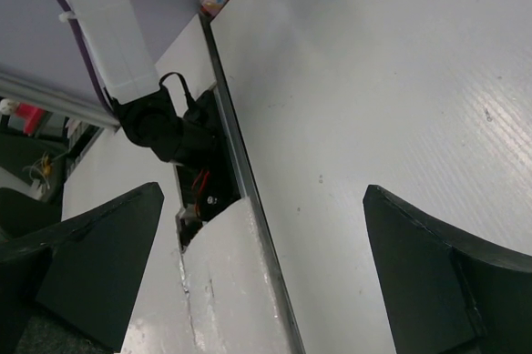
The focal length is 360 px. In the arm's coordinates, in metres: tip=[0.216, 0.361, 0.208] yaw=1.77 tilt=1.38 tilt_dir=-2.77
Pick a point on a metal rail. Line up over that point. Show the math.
Metal rail: at (249, 195)
Going straight down, the gripper lands at: (432, 249)
Offset right in the image ~ -0.204 m
Offset up in the image ~ 0.086 m
Image right, in the arm's axes = (cos(yaw), sin(yaw)) = (cos(1.77), sin(1.77)) = (-0.198, 0.980)
Image up, in the arm's axes = (-sin(yaw), cos(yaw)) = (-0.980, -0.198)
Move = offset right * image right + offset up * image up = -0.204 * (-0.198, 0.980) + 0.086 * (-0.980, -0.198) = (-0.044, -0.217) m
New position = tip + move = (0.216, 0.361) + (-0.044, -0.217) = (0.172, 0.144) m
Length of the move = sqrt((-0.044)**2 + (-0.217)**2) = 0.221 m
Lined up before moving (within 0.02 m)? 0.221 >= 0.02, so no
